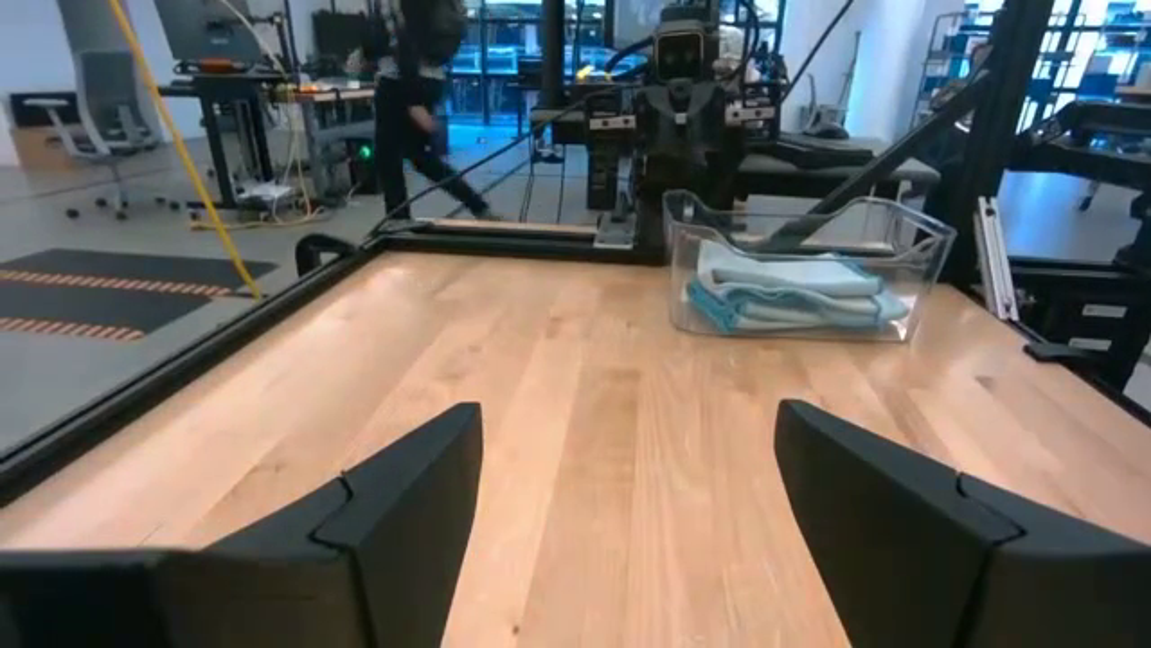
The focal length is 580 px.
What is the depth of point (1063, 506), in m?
0.340
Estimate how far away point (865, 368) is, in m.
0.498
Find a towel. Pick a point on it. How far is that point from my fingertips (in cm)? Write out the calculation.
Where the fingertips would meet: at (634, 431), depth ≈ 11.0 cm
Towel: at (829, 278), depth ≈ 56.4 cm
Ahead = object depth − fingertip depth = 56.4 − 11.0 = 45.4 cm
Right of the fingertips ≈ 23.3 cm
Down from the fingertips ≈ -6.9 cm
Straight-line distance = √(ahead² + right² + down²) = √(45.4² + 23.3² + (-6.9)²) = 51.5 cm
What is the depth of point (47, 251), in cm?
342.9
